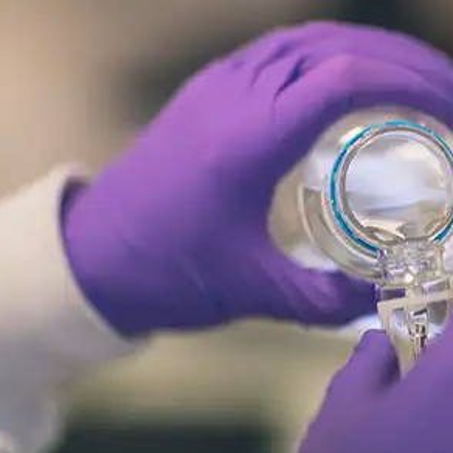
Q: Using depth, how far is the purple glove at pixel (231, 176) from the white cuff at pixel (5, 323)?
A: Around 10.7 centimeters
Q: Please report the distance between the lens and the purple glove at pixel (231, 176).
A: Around 56.1 centimeters
Q: Quick one: depth of point (72, 241)?
A: Around 58.8 centimeters
